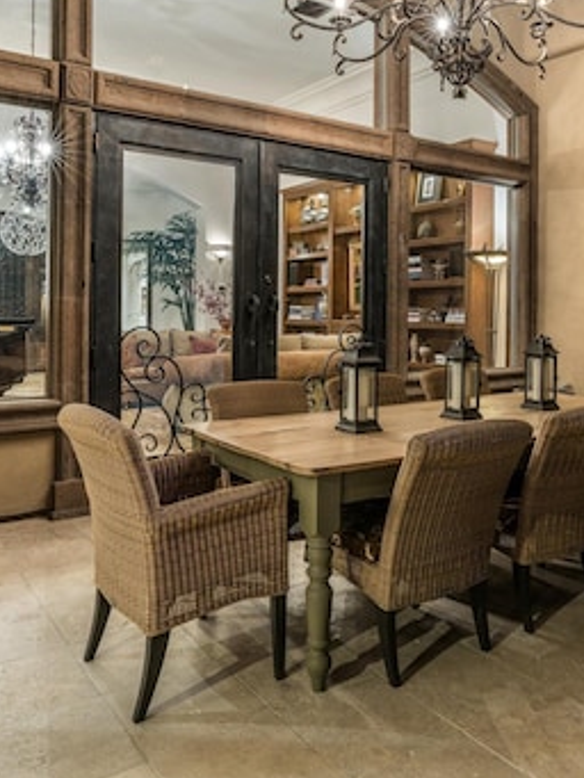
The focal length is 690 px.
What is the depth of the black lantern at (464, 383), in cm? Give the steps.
Opposite edges: (463, 334), (461, 420)
Actual span: about 37.7 cm
Apparent span = sqrt((463 - 461)^2 + (420 - 334)^2) = 86 px
Distance = focal length * actual span / apparent span = 690 * 37.7 / 86 = 302.5 cm
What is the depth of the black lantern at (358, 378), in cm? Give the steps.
Opposite edges: (359, 336), (358, 433)
Actual span: about 38.7 cm
Apparent span = sqrt((359 - 358)^2 + (433 - 336)^2) = 97 px
Distance = focal length * actual span / apparent span = 690 * 38.7 / 97 = 275.3 cm
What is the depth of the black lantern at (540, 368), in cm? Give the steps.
Opposite edges: (540, 334), (540, 411)
Actual span: about 38.2 cm
Apparent span = 411 - 334 = 77 px
Distance = focal length * actual span / apparent span = 690 * 38.2 / 77 = 342.3 cm
